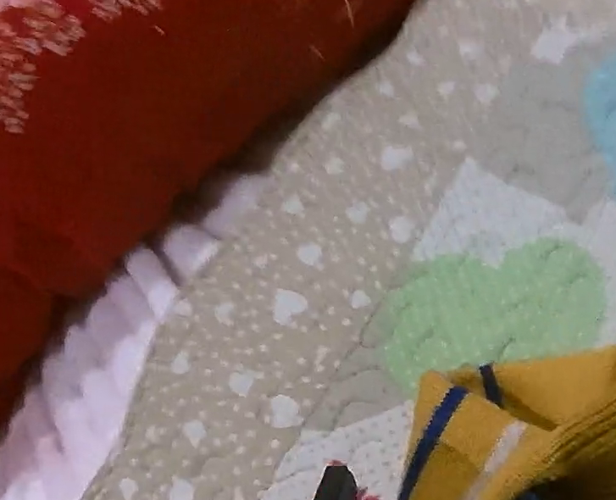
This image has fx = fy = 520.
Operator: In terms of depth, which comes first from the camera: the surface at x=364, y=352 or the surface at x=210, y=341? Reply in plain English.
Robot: The surface at x=364, y=352 is closer to the camera.
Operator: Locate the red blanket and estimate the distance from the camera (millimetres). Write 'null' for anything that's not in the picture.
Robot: x=104, y=101, 252 mm
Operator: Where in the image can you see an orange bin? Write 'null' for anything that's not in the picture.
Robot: null
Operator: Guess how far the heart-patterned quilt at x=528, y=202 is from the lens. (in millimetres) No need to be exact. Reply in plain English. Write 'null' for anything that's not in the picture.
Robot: Looks like 209 mm.
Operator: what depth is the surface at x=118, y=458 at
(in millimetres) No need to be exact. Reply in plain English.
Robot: It's roughly 226 mm from the lens.
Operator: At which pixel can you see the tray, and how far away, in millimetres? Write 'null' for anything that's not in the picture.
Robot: null
